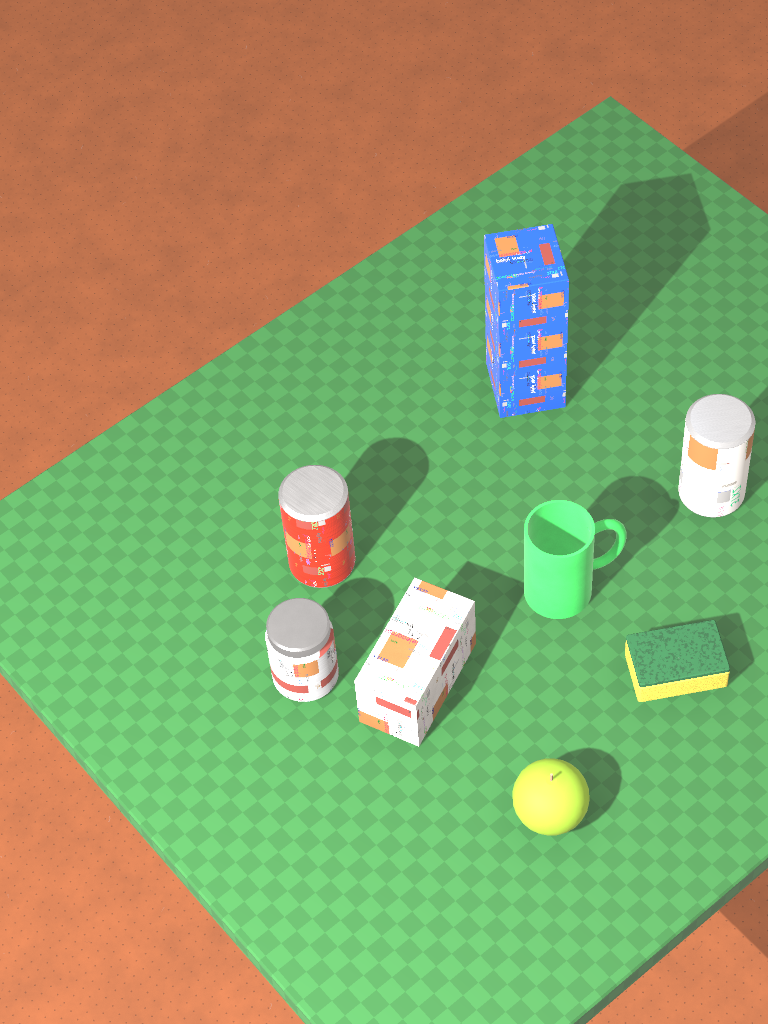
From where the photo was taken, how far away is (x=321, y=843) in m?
1.960

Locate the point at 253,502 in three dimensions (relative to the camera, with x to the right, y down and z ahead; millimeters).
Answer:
(-132, -10, 2182)

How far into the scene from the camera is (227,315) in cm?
356.5

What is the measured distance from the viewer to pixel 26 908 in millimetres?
2969

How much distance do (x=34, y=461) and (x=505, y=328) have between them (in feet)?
4.812

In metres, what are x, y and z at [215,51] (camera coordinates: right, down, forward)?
(-0.307, -0.838, 3.928)

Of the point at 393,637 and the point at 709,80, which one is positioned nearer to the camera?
the point at 393,637

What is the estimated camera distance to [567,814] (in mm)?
1910

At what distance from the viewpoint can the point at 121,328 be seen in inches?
140.17

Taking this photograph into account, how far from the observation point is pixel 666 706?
79.66 inches

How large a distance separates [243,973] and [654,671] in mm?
1101

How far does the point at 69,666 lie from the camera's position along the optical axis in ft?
6.829

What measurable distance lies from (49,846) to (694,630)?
130.0 cm

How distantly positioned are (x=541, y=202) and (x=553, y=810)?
0.781 meters

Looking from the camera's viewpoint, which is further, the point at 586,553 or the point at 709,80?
the point at 709,80

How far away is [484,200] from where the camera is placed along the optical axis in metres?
2.404

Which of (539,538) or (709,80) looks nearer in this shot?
(539,538)
